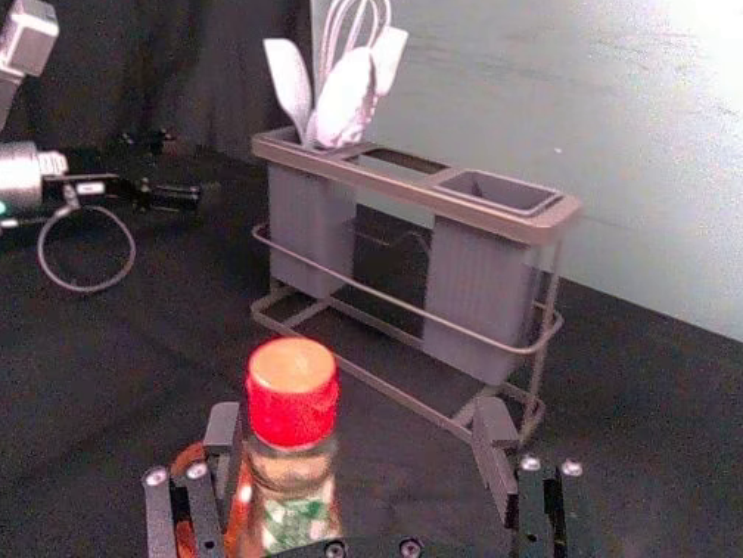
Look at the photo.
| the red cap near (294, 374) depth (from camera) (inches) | 7.6 |
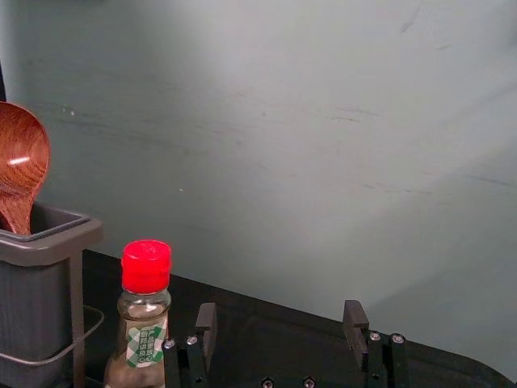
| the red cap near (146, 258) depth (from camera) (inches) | 7.7 |
